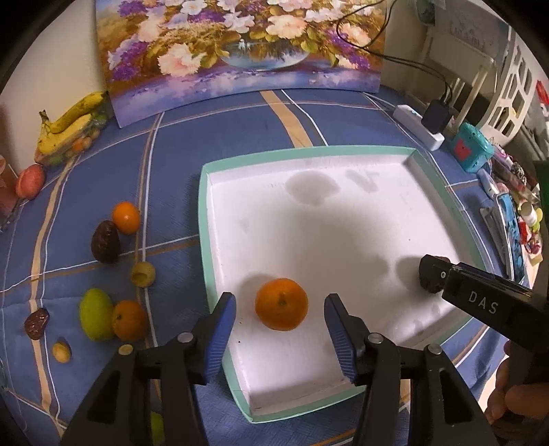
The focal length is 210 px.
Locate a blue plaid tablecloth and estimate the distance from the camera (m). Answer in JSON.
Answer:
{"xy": [240, 126], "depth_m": 0.265}

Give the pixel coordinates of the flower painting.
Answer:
[240,51]

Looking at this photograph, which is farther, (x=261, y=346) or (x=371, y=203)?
(x=371, y=203)

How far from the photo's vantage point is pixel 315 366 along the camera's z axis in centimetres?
14.5

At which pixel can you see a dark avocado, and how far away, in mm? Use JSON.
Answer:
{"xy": [105, 246], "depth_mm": 153}

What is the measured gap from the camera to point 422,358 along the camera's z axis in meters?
0.062

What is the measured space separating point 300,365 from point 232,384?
0.189 feet

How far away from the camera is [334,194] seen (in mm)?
220

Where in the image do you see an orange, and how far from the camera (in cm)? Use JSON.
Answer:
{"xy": [281, 304], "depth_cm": 13.5}

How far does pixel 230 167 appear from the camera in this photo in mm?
205

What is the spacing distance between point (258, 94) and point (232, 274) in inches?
13.47

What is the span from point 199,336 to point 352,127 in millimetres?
336

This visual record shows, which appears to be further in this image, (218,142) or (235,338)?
(218,142)

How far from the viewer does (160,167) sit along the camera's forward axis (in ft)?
0.748

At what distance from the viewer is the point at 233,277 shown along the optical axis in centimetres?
17.5

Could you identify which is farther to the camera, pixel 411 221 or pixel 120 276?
pixel 411 221

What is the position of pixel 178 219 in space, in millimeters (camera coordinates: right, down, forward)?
(-102, -23, 199)

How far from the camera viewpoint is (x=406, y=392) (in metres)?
0.127

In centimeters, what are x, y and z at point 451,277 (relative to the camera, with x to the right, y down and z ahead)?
(12.6, 2.7, 11.3)

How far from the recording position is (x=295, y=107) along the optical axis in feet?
0.978

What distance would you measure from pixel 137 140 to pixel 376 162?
1.199 ft
